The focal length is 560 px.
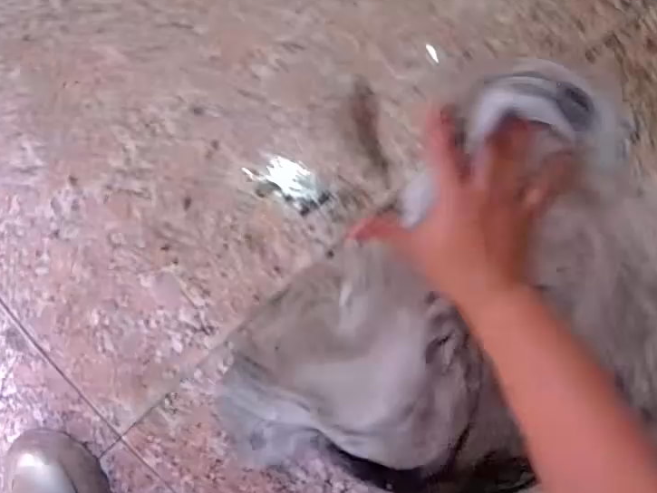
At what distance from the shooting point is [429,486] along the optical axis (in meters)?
0.43

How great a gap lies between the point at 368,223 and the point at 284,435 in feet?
0.59

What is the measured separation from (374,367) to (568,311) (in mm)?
157

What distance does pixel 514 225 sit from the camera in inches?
14.85

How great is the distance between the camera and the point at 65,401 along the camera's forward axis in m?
0.45

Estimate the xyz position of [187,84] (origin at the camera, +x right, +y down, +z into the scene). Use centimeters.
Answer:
(-10.6, -12.4, 39.9)

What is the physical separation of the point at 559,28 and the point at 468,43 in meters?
0.07

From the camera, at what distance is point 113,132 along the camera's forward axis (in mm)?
407

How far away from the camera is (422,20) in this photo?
38.2 cm

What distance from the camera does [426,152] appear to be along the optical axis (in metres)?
0.39

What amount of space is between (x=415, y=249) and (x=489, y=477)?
20.7 cm

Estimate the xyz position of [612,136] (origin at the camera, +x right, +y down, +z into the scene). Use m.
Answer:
(0.216, -0.093, 0.387)

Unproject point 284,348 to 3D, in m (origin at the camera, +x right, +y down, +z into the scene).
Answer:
(-0.034, 0.077, 0.418)

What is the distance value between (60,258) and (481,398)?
360mm

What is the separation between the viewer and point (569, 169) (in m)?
0.39

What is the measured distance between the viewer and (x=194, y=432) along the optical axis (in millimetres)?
441

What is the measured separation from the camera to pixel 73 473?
1.373ft
